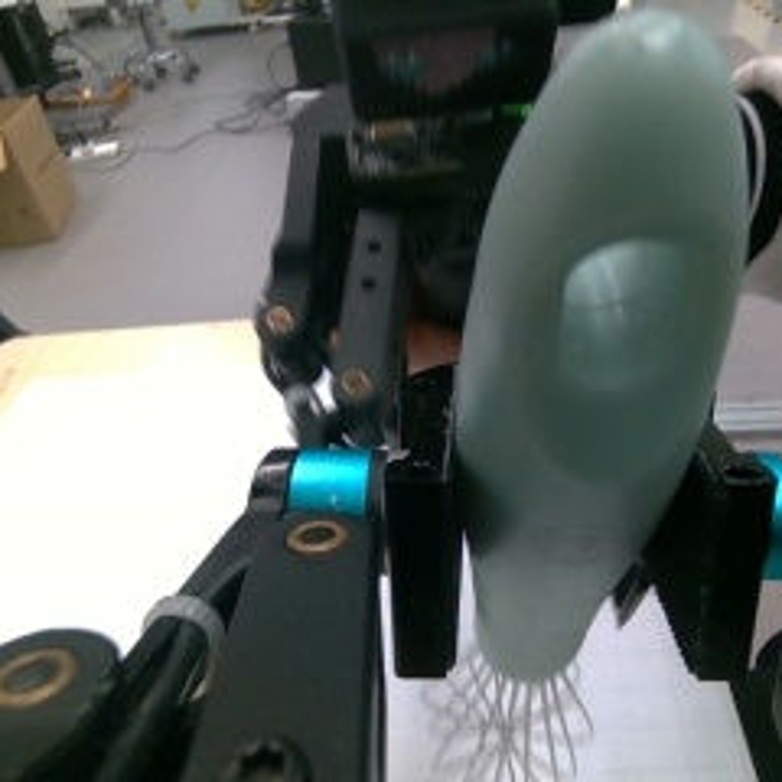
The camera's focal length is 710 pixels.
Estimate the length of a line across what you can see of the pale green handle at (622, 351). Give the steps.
Physical size ≈ 2.7 cm
Opposite edges: (468, 320), (714, 370)
Apparent size = √((714 - 468)² + (370 - 320)²) = 251 px
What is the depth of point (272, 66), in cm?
356.2
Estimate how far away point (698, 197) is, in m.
0.064
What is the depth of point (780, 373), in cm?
145.9
